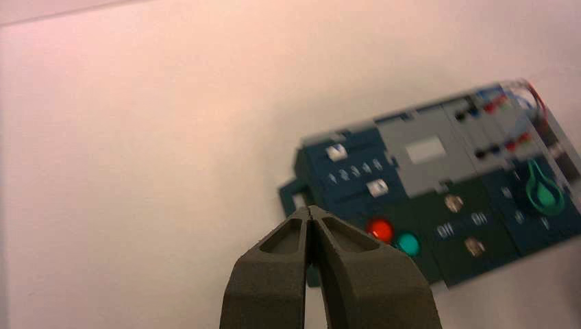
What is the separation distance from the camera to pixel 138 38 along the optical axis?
1.696 ft

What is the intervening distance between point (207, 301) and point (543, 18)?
790mm

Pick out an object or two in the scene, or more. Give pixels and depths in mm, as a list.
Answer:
- slider panel (357, 165): 371 mm

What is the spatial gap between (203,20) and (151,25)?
0.298 ft

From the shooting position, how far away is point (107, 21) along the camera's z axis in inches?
20.70

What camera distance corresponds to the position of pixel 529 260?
1.399 feet

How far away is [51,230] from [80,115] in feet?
0.589

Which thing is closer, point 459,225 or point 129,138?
point 459,225

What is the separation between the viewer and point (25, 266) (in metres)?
0.393

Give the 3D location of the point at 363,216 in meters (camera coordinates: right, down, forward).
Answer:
(0.087, 0.060, 0.350)

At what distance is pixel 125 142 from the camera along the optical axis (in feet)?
1.494

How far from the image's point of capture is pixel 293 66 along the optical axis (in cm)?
51.3

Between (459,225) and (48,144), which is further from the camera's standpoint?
(48,144)

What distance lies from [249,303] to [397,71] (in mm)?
531

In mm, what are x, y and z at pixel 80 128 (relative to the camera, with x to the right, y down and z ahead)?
(-326, -58, 459)

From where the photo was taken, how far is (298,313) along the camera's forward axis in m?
0.070

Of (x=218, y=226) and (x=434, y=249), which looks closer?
(x=434, y=249)

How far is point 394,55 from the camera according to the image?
1.745 ft
